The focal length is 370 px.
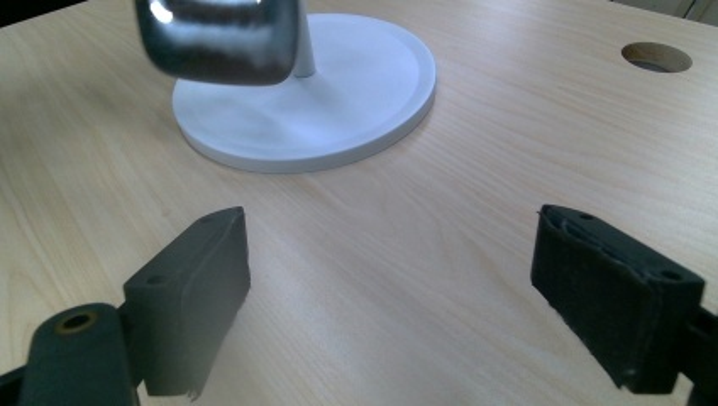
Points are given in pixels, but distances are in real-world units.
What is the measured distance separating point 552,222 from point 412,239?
11.3 cm

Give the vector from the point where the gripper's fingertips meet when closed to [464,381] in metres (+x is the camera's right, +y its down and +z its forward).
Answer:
(0.035, 0.067, 0.039)

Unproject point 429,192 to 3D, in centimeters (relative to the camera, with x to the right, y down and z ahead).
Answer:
(4.2, -0.6, 21.9)

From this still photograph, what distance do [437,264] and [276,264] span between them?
83mm

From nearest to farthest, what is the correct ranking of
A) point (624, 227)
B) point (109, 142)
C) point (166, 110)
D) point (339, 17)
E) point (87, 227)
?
point (624, 227)
point (87, 227)
point (109, 142)
point (166, 110)
point (339, 17)

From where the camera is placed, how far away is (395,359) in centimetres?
15.8

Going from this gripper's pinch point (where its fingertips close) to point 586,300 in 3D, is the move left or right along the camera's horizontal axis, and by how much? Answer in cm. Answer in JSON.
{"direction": "right", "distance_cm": 4.0}

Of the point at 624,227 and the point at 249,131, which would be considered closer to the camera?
the point at 624,227

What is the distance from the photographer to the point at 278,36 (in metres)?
0.200

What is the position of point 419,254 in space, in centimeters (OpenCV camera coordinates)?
(3.1, 2.7, 19.1)

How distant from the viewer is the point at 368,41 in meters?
0.318

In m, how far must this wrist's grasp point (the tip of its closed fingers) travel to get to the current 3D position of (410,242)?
0.087

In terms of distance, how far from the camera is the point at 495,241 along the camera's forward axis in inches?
7.62

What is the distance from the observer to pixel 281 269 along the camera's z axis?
0.190m

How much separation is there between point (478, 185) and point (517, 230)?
3.7cm

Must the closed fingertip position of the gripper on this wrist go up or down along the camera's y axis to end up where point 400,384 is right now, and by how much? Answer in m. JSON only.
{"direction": "down", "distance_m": 0.069}

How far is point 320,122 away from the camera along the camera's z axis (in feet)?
0.823

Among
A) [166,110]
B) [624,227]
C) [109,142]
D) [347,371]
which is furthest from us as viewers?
[166,110]

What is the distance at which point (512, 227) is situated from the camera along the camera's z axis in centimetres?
19.9

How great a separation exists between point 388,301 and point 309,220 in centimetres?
6.6

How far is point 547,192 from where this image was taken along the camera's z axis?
0.214 metres

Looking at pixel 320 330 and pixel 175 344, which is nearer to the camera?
pixel 175 344

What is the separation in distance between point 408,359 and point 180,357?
0.373 ft

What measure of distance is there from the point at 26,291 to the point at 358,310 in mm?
176

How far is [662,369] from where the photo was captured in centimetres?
6.6

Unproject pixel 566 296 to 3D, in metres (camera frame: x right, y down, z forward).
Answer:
(0.047, 0.021, 0.083)

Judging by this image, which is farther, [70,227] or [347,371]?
[70,227]
